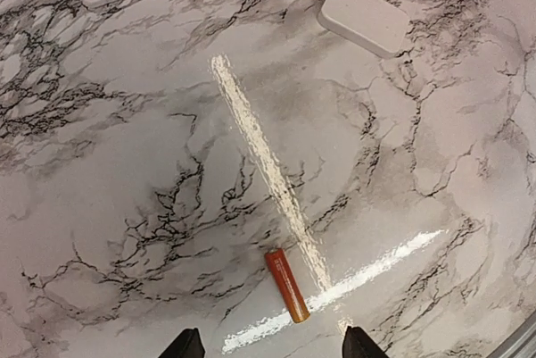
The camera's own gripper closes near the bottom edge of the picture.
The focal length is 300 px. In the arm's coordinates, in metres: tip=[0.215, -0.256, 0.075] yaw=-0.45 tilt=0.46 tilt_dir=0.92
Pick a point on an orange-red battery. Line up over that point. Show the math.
Orange-red battery: pixel (287, 286)
Where the gripper would land: (261, 288)
Error right in the picture ≈ 0.014 m
Error up in the picture ≈ 0.003 m
Picture right, in the arm's axes = (cos(yaw), sin(yaw)) = (cos(-0.45), sin(-0.45)) = (0.900, -0.435)
Picture up, in the arm's axes = (-sin(yaw), cos(yaw)) = (0.435, 0.900)
Move = error right * picture right + error up * picture up = 0.014 * (0.900, -0.435) + 0.003 * (0.435, 0.900) = (0.014, -0.003) m
New position = tip + move = (0.215, -0.256) + (0.014, -0.003) = (0.229, -0.259) m
Distance to move = sqrt(0.014^2 + (-0.003)^2) = 0.014 m
Lined up already (within 0.02 m)? 0.014 < 0.02, so yes
